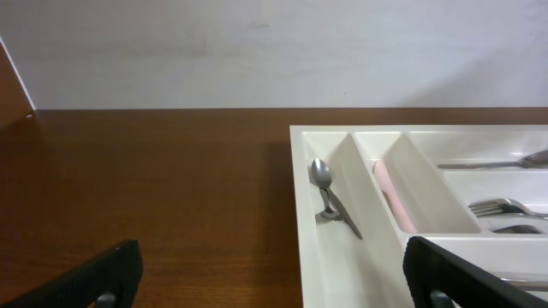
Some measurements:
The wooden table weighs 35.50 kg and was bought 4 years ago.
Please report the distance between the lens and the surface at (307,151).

The estimated depth of the surface at (307,151) from the camera is 16.8 in.

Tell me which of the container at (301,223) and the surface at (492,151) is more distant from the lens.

Measured from the camera, the farther of the container at (301,223) and the surface at (492,151) is the surface at (492,151).

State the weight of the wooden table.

The wooden table weighs 35.50 kg.

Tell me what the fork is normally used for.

Picking up food to eat

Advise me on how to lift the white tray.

Keep it level, support both sides

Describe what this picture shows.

A white divided tray holding metal cutlery and a pink object sits on a dark brown wooden surface, with two black gripper fingers at the bottom of the view.

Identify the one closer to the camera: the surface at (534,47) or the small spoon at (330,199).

Comparing how far the surface at (534,47) and the small spoon at (330,199) are from the camera, the nearer is the small spoon at (330,199).

